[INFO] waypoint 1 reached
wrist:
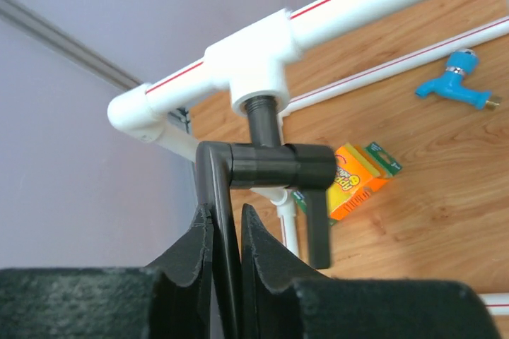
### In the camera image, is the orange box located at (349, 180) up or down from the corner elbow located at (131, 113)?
Down

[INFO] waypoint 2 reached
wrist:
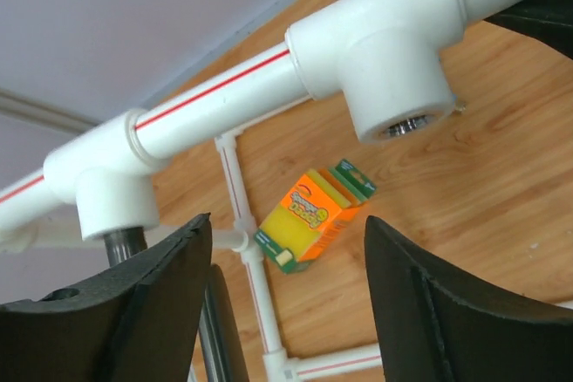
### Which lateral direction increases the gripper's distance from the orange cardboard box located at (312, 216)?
Left

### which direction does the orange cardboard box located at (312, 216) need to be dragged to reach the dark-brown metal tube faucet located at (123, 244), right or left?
Left

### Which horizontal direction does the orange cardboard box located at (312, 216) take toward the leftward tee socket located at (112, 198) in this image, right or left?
Left

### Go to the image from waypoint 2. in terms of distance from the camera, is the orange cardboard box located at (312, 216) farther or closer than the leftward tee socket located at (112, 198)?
Farther

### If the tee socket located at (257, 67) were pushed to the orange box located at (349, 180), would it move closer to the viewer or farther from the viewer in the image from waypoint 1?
Farther

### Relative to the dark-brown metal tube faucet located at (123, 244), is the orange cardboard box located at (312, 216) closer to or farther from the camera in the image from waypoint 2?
Farther

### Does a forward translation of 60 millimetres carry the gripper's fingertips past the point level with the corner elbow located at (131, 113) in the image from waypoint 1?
No

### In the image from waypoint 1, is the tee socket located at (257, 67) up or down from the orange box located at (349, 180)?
Up

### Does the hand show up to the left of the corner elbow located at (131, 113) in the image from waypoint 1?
No

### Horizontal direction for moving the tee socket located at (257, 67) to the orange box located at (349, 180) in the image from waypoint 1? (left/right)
Right

